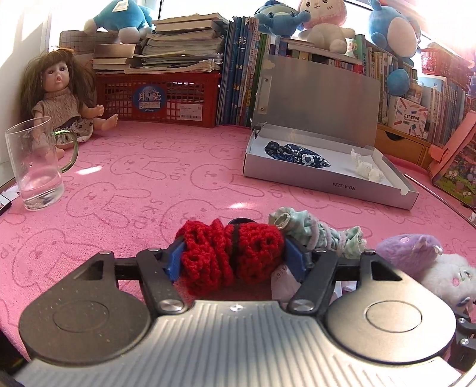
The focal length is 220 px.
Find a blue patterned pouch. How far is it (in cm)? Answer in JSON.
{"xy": [297, 154], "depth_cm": 34.1}
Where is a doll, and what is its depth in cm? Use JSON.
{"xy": [59, 98], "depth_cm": 32.2}
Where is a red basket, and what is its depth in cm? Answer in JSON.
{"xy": [160, 98], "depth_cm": 52.3}
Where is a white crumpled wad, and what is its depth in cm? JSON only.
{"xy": [367, 171], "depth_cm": 35.8}
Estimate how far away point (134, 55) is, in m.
0.444
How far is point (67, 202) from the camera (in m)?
0.215
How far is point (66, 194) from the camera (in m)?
0.228
